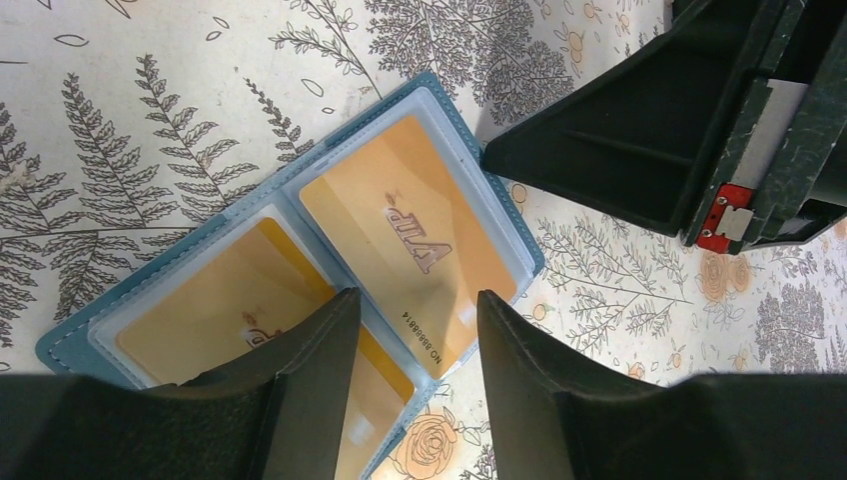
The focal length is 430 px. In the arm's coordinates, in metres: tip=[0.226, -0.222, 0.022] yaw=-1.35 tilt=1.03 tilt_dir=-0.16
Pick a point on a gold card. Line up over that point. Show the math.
Gold card: at (387, 204)
Where the gripper would land: (407, 296)
Error right in the image ≈ -0.009 m
Error up in the image ≈ 0.033 m
Image right, in the arm's axes = (cos(yaw), sin(yaw)) = (cos(-1.35), sin(-1.35)) = (0.219, -0.976)
Image up, in the arm's axes = (-sin(yaw), cos(yaw)) = (0.976, 0.219)
Move = error right × image right + error up × image up = -0.009 × (0.219, -0.976) + 0.033 × (0.976, 0.219) = (0.030, 0.016) m
Goal = tip + move = (0.226, -0.222) + (0.030, 0.016) = (0.256, -0.206) m
Distance to move = √(0.030² + 0.016²) = 0.034 m
Lined up already (within 0.02 m)? 0.034 ≥ 0.02, so no
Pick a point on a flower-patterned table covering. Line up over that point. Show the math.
Flower-patterned table covering: at (169, 97)
Where the gripper would land: (407, 296)
Error right in the image ≈ -0.076 m
Error up in the image ≈ 0.062 m
Image right, in the arm's axes = (cos(yaw), sin(yaw)) = (cos(-1.35), sin(-1.35)) = (0.219, -0.976)
Image up, in the arm's axes = (-sin(yaw), cos(yaw)) = (0.976, 0.219)
Move = error right × image right + error up × image up = -0.076 × (0.219, -0.976) + 0.062 × (0.976, 0.219) = (0.044, 0.088) m
Goal = tip + move = (0.226, -0.222) + (0.044, 0.088) = (0.270, -0.134) m
Distance to move = √(0.044² + 0.088²) = 0.098 m
Lined up already (within 0.02 m)? 0.098 ≥ 0.02, so no
